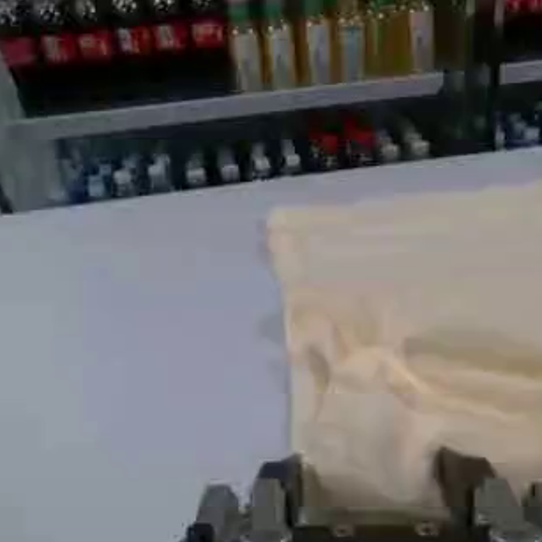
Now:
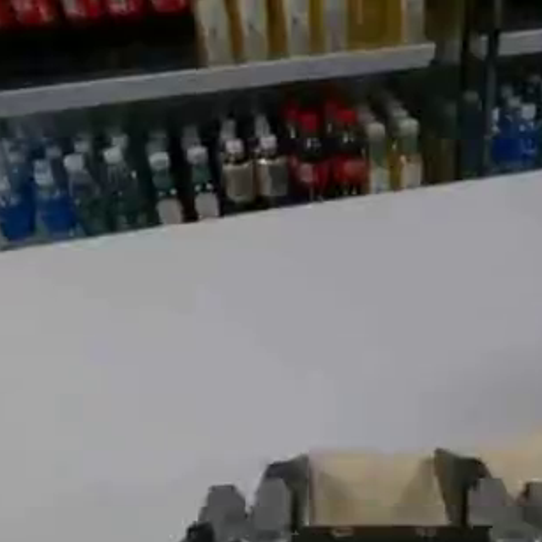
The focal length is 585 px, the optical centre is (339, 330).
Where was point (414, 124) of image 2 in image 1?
[425, 145]
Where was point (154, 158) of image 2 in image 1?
[191, 173]
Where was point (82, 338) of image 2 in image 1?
[126, 255]
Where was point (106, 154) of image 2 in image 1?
[150, 169]
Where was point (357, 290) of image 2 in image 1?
[331, 227]
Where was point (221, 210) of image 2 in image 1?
hidden
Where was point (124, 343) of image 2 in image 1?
[157, 257]
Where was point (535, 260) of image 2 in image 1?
[471, 209]
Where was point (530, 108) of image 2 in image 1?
[534, 131]
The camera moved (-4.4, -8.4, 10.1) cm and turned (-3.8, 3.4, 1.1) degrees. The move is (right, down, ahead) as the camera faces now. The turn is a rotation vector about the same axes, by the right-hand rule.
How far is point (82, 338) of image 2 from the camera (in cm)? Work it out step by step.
Same point in image 1: (126, 255)
Lens distortion: small
Without the rotation = (126, 255) rotated by (3.8, -3.4, -1.1) degrees = (81, 217)
Shift in y = 217 − 338 = -121 px
Pixels from centre = 217 − 330 = -113 px
Depth = (focal length × move down − pixels from centre × move ahead) ÷ shift = (585 × (-8.4) − (-113) × 10.1) ÷ (-121) = (-4914 − (-1141.3)) ÷ (-121) = -3772.7 ÷ (-121) = 31.2 cm
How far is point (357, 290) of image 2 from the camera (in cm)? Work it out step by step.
Same point in image 1: (331, 227)
Lens distortion: small
Without the rotation = (331, 227) rotated by (3.8, -3.4, -1.1) degrees = (293, 187)
Shift in y = 187 − 290 = -103 px
Pixels from centre = 187 − 330 = -143 px
Depth = (focal length × move down − pixels from centre × move ahead) ÷ shift = (585 × (-8.4) − (-143) × 10.1) ÷ (-103) = (-4914 − (-1444.3)) ÷ (-103) = -3469.7 ÷ (-103) = 33.7 cm
